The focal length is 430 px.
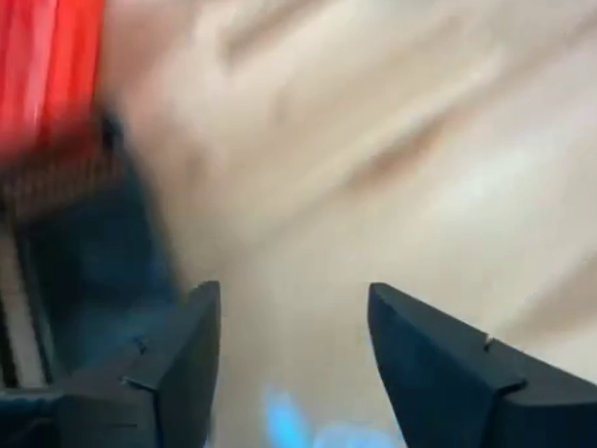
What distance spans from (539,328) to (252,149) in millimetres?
166

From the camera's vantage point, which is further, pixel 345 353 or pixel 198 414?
pixel 345 353

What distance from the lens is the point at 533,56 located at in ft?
0.76

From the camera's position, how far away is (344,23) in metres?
0.24

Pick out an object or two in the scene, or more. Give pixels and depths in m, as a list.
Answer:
- black basket (1,251): 0.221 m

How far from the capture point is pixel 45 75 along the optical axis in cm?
19.6

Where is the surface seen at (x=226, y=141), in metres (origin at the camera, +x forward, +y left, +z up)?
(0.238, 0.041, 0.046)

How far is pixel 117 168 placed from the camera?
0.767 feet

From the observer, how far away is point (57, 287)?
0.748 ft

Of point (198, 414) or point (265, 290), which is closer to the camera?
point (198, 414)

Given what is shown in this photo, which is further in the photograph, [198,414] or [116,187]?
[116,187]

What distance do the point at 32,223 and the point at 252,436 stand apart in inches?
6.73

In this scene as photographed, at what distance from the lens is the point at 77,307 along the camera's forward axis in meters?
0.23

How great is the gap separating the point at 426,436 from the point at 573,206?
7.19 inches

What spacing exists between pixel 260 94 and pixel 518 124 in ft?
0.44

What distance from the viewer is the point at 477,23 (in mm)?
237

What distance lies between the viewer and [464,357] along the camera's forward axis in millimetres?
68

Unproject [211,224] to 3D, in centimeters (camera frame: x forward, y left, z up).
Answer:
(23.1, 4.8, 0.0)
